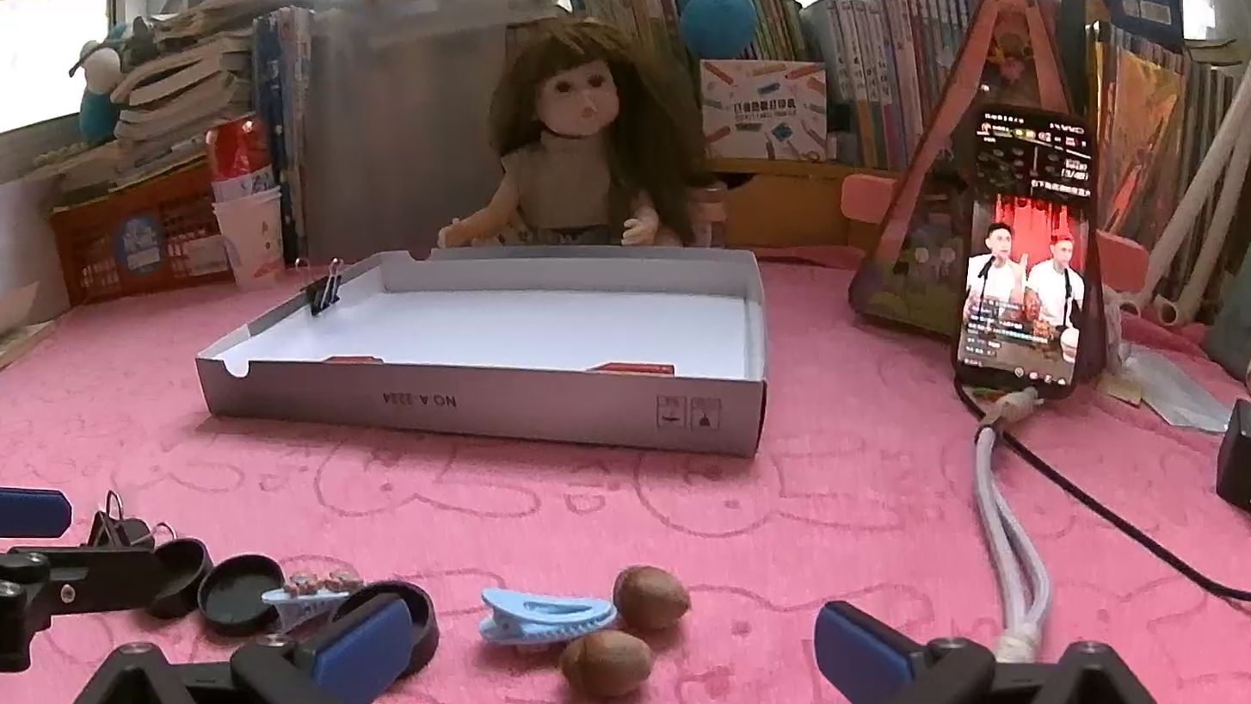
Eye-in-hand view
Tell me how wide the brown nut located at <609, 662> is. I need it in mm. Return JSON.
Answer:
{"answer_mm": 24}
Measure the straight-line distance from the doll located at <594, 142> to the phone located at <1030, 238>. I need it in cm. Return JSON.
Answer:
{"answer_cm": 33.6}
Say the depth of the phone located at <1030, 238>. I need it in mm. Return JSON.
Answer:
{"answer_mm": 292}
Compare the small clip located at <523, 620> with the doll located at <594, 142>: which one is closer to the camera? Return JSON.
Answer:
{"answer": "small clip"}
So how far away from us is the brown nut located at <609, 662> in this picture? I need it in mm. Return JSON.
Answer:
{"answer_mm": 158}
